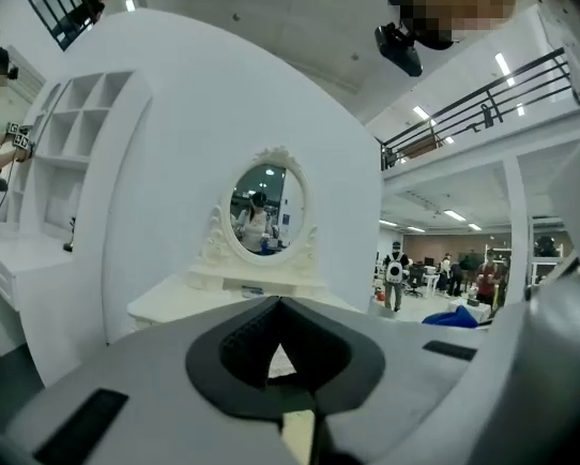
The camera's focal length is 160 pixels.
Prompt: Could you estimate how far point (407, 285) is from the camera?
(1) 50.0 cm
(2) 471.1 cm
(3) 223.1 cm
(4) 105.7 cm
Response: 2

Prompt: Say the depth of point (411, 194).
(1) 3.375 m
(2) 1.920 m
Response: 1

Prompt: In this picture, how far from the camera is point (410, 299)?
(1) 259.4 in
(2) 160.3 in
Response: 2

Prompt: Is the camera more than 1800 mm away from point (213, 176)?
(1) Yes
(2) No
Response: 2

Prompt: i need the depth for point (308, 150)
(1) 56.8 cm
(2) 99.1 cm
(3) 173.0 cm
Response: 2

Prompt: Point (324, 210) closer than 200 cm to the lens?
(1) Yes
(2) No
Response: 1

